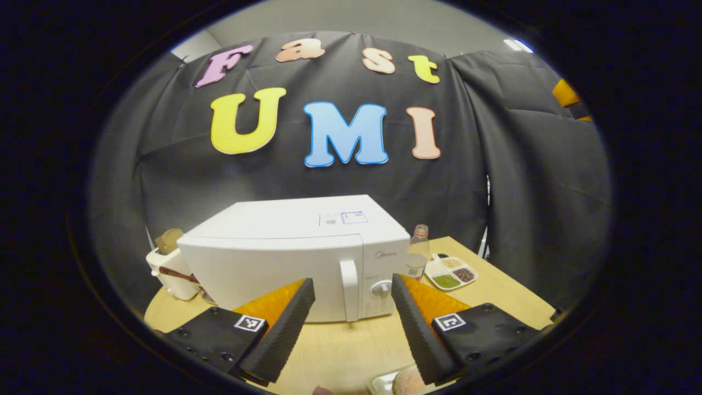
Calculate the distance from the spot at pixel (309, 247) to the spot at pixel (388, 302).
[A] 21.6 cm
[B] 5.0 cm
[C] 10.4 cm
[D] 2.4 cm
[A] 21.6 cm
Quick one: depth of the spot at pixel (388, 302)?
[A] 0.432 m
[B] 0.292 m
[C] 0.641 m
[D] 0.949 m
[B] 0.292 m
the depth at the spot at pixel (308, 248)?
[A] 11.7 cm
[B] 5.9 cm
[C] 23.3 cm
[C] 23.3 cm
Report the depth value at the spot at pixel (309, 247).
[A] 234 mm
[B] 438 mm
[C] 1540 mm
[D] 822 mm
[A] 234 mm
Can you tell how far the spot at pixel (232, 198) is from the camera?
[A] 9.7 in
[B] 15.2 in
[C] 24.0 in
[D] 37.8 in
[C] 24.0 in
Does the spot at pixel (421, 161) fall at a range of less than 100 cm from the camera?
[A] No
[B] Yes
[B] Yes
